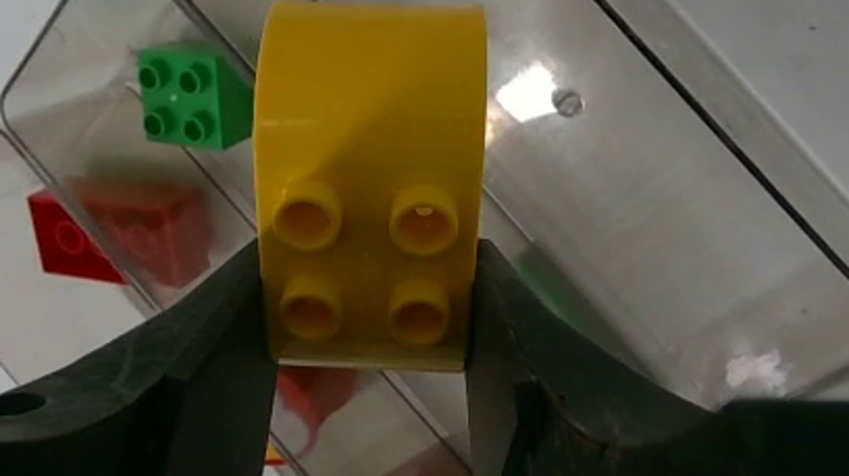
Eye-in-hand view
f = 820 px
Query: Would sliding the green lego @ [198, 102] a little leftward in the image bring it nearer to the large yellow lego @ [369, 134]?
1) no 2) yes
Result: 1)
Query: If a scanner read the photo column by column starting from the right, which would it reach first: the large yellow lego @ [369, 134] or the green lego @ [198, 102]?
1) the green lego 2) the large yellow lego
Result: 2)
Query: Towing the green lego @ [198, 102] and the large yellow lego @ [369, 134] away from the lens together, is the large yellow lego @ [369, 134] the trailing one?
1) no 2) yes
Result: 2)
